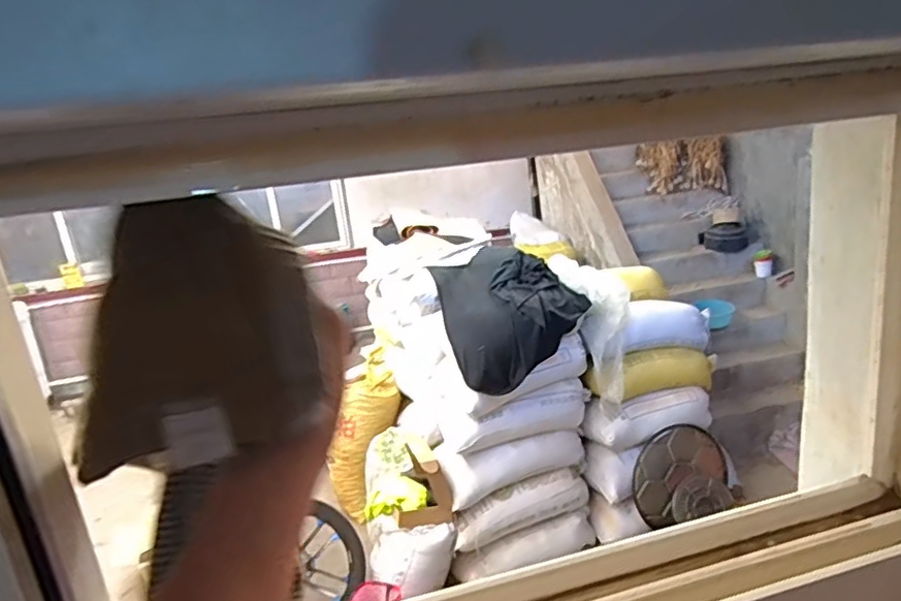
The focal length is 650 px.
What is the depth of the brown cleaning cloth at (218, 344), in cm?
31.5
